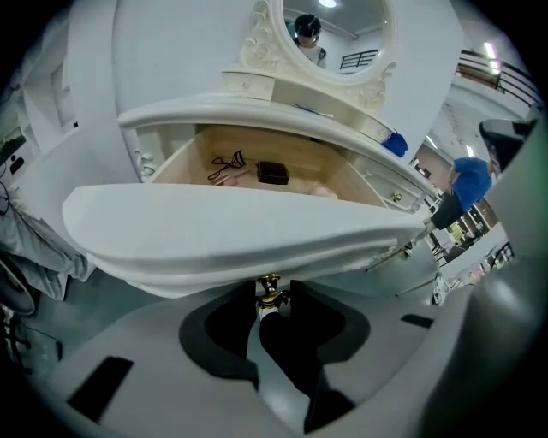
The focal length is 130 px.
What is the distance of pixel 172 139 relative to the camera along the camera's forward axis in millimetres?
191

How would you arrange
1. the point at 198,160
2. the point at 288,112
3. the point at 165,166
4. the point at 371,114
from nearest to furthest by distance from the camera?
the point at 165,166 < the point at 288,112 < the point at 198,160 < the point at 371,114

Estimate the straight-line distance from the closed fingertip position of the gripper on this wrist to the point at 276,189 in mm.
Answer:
185

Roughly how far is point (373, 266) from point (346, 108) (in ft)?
3.60

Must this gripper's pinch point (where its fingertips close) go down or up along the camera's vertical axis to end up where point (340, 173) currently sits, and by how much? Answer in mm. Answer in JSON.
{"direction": "up", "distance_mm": 158}

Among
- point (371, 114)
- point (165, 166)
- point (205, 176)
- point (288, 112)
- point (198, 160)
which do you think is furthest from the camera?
point (371, 114)

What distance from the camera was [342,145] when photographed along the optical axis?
208mm

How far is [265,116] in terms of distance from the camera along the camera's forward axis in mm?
157

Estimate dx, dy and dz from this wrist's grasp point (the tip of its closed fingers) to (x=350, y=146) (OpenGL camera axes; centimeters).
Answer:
(14.2, 19.6, -10.1)

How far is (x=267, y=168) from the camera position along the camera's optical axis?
260 mm

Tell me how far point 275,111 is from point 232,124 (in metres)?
0.07

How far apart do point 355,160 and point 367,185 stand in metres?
0.09

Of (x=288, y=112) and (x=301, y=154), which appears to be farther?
(x=301, y=154)

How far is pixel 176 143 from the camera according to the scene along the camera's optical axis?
201 millimetres

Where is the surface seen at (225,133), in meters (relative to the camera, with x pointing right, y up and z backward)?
(-0.097, 0.174, -0.225)

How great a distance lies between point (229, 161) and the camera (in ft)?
0.86

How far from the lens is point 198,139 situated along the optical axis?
0.615ft

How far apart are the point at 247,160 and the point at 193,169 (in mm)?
123

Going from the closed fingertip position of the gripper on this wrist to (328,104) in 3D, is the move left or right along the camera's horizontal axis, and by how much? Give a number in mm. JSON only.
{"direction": "right", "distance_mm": 210}

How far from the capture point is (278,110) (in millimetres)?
159

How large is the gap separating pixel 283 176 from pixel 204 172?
6.43 inches

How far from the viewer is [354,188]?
0.22 metres

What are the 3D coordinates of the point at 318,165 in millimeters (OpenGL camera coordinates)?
(109, 134, -295)

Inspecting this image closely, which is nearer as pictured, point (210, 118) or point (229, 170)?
point (210, 118)

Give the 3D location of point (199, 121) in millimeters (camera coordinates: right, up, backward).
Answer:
(-109, 146, -149)

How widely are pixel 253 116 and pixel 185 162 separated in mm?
123

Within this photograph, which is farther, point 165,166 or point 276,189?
point 276,189
